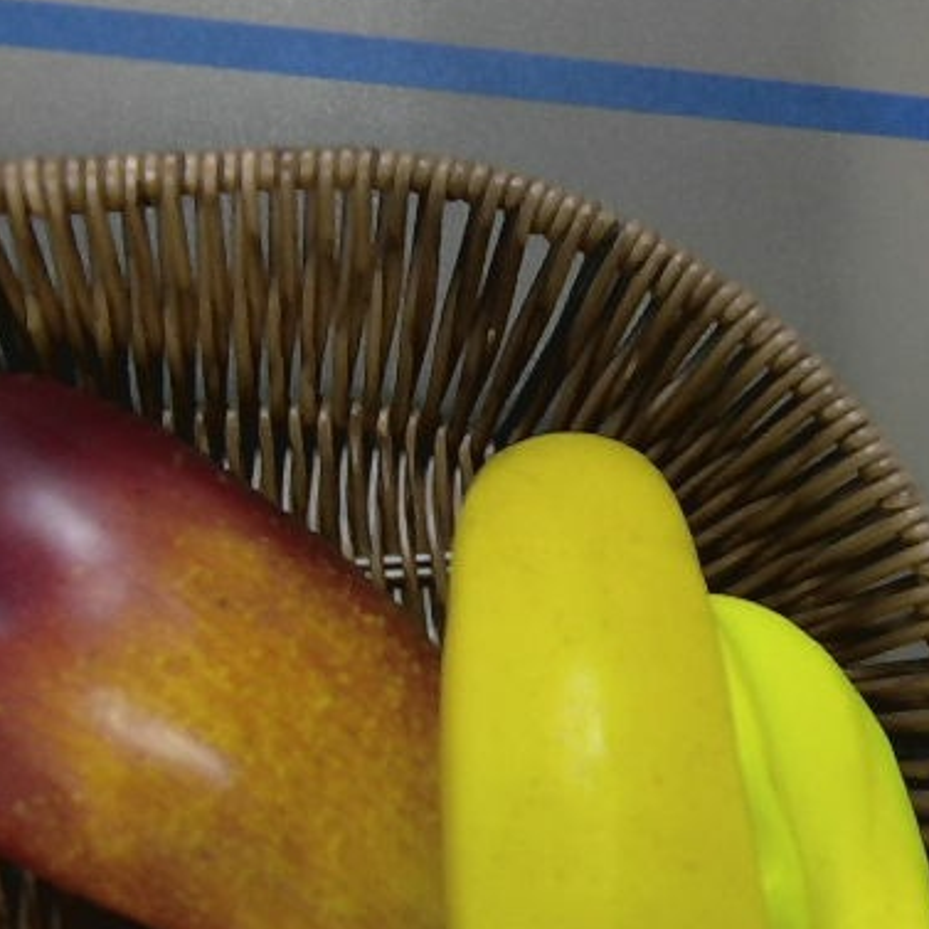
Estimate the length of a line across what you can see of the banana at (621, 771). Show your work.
True span ≈ 3.5 cm
Endpoints: (441, 781), (736, 766)
Apparent span = sqrt((736 - 441)^2 + (781 - 766)^2) = 295 px
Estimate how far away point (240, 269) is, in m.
0.194
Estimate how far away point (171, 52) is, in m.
0.229
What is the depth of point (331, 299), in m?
0.201
